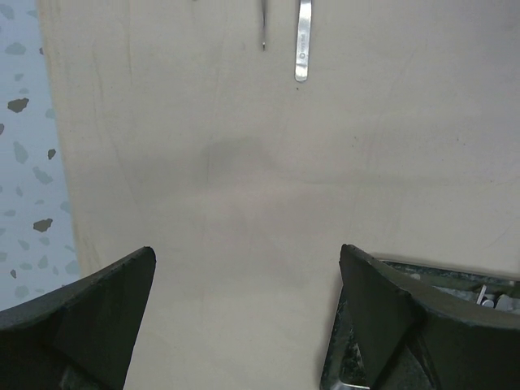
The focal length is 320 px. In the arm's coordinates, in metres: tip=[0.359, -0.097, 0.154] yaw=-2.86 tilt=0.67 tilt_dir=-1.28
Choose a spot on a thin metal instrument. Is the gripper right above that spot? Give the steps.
Thin metal instrument: at (302, 50)
Spot straight below the gripper: (256, 197)
Gap right in the picture: about 0.038 m
Gap up in the picture: about 0.124 m
Picture right, in the arm's axes = (cos(yaw), sin(yaw)) = (cos(-2.86), sin(-2.86)) = (-0.961, -0.278)
Picture up, in the arm's axes = (-sin(yaw), cos(yaw)) = (0.278, -0.961)
Move = gap right * picture right + gap up * picture up = 0.038 * (-0.961, -0.278) + 0.124 * (0.278, -0.961) = (-0.002, -0.130) m
New position = tip + move = (0.359, -0.097) + (-0.002, -0.130) = (0.357, -0.227) m
Length of the move = sqrt((-0.002)^2 + (-0.130)^2) = 0.130 m
Lined up (within 0.02 m)? 0.130 >= 0.02, so no
